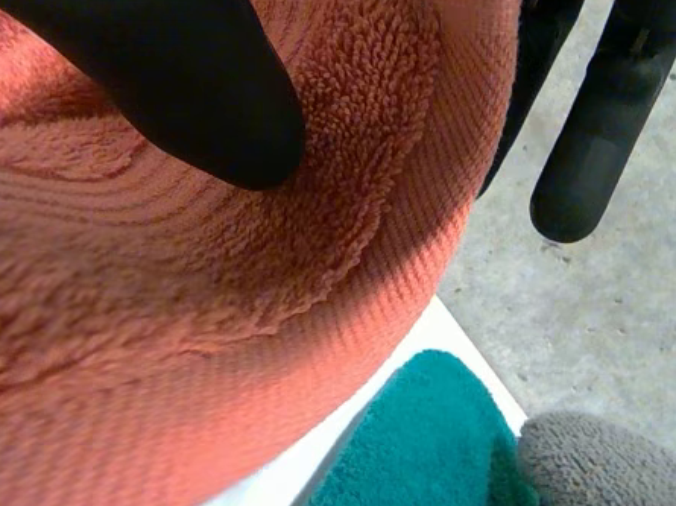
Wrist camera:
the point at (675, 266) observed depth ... 471 millimeters
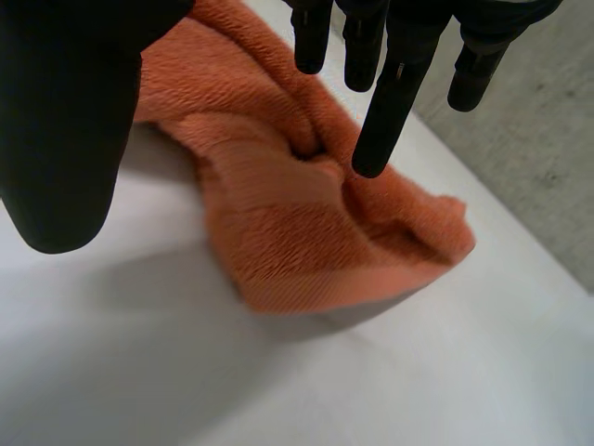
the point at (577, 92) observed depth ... 510 millimeters
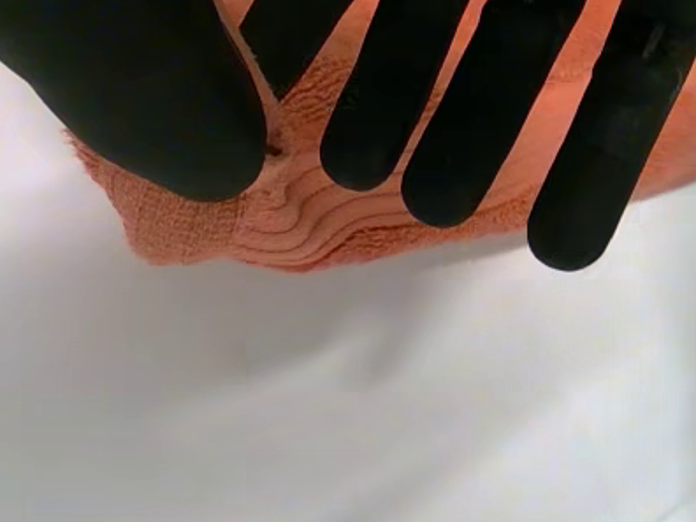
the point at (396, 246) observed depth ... 238 millimeters
